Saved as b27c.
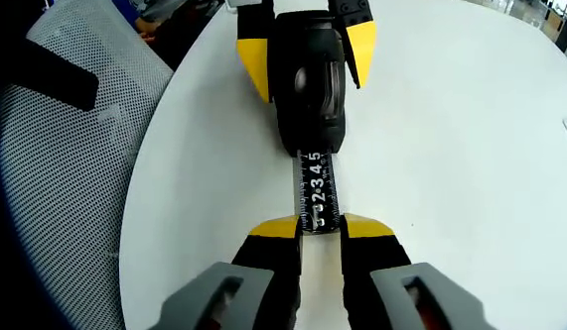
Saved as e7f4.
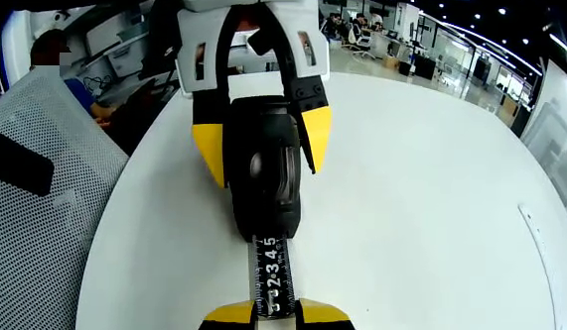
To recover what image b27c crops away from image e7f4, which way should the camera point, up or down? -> Up
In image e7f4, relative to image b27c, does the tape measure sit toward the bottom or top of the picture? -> Bottom
